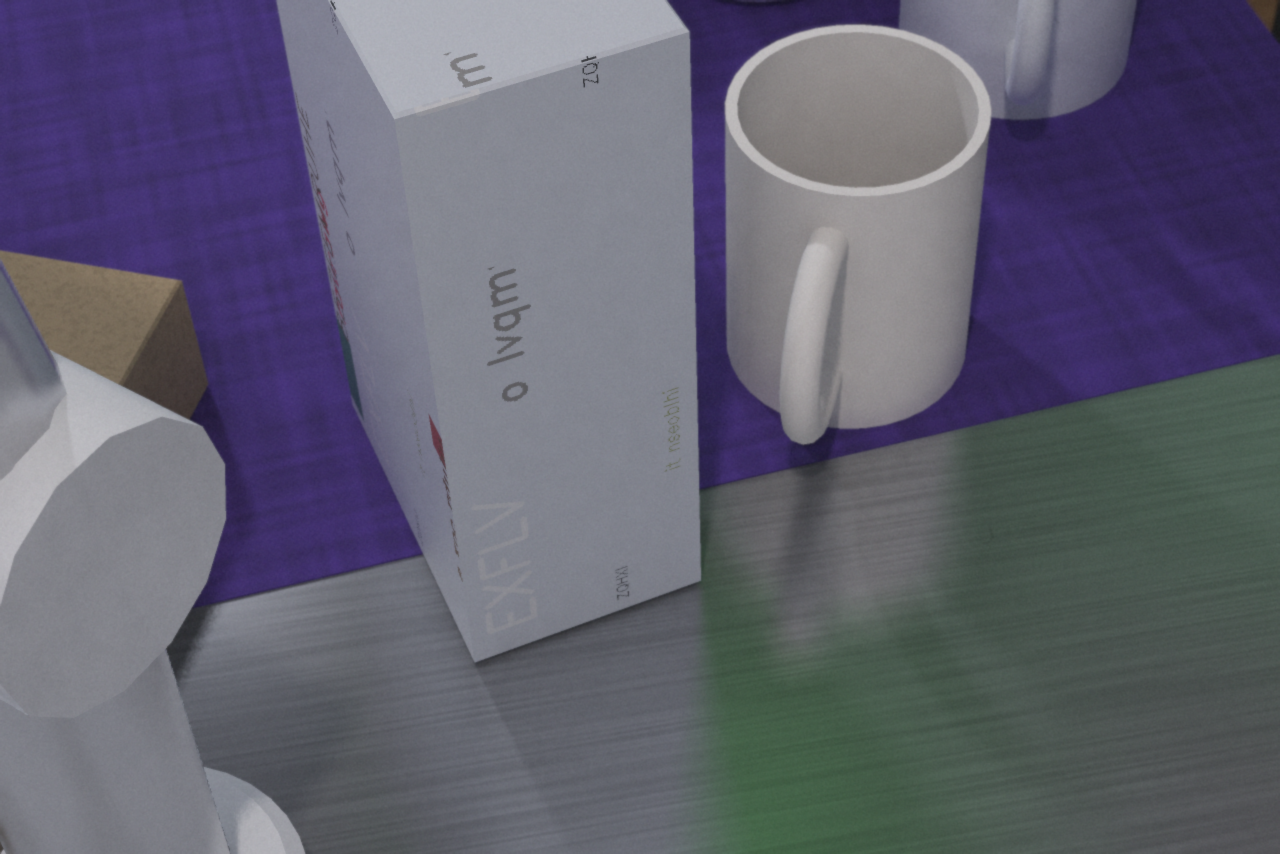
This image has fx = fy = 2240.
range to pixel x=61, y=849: 421 mm
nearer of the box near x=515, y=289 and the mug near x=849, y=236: the box
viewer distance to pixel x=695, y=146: 681 mm
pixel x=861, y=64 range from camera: 590 mm
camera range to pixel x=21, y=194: 676 mm
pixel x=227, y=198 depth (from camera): 672 mm
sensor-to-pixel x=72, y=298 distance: 586 mm
